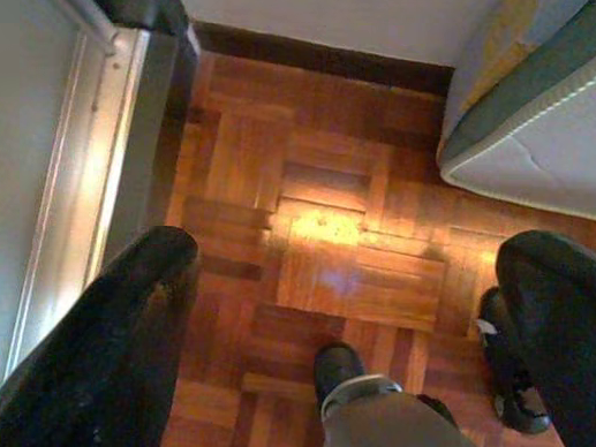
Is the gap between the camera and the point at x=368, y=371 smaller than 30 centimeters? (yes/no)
no
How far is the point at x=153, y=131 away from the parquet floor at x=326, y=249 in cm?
~27.7 centimeters
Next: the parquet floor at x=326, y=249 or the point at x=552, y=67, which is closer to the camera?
the point at x=552, y=67
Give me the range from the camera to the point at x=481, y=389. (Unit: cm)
~64.5 centimeters
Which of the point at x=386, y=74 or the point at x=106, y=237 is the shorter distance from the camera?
the point at x=106, y=237
